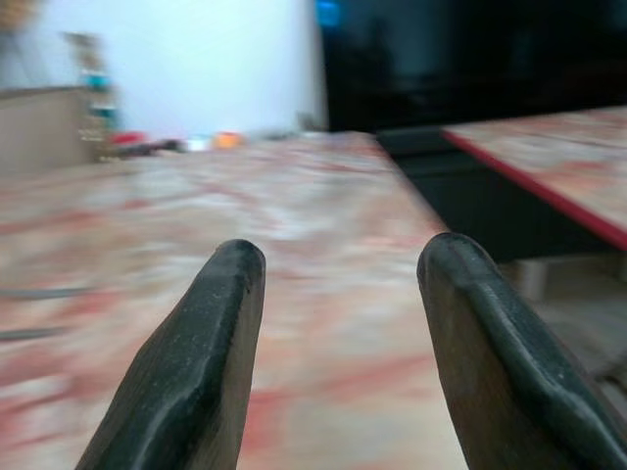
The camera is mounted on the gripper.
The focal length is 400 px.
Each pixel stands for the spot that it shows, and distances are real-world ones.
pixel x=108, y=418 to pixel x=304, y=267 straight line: 310mm
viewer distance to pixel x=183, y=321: 65mm
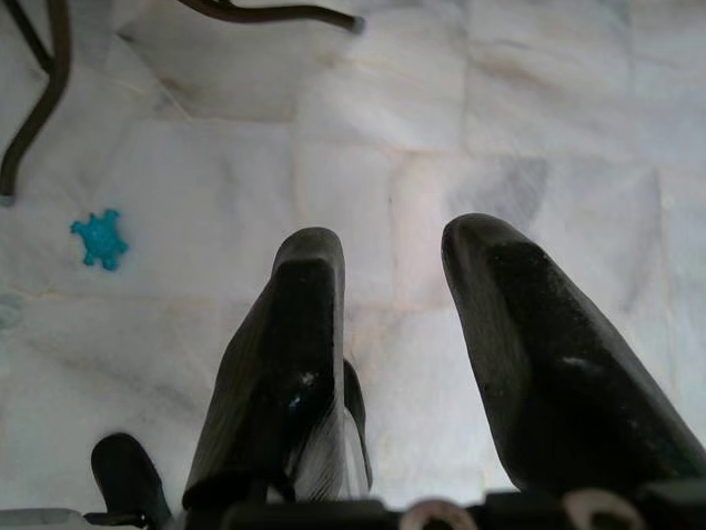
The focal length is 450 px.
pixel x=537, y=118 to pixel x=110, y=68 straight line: 753mm
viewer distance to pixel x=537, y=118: 757mm
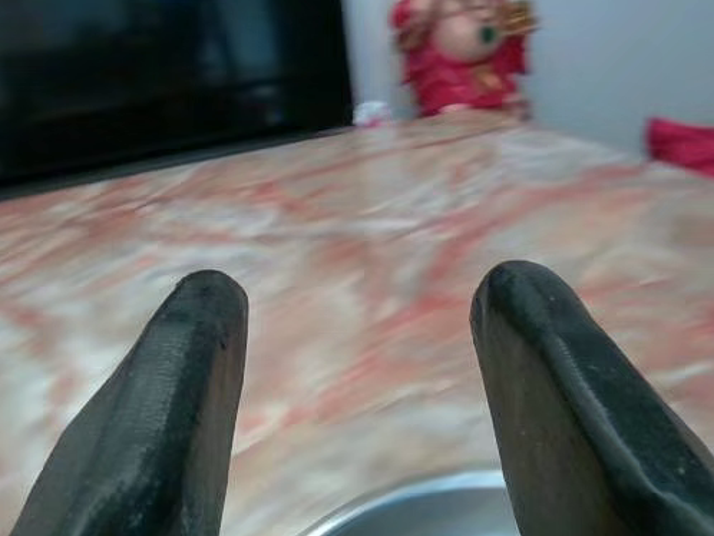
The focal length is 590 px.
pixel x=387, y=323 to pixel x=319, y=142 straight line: 551mm
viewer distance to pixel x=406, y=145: 810mm
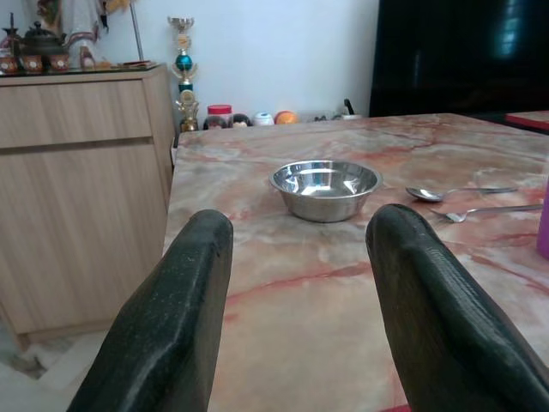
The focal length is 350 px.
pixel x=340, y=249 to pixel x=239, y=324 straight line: 145mm
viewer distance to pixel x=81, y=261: 1049mm
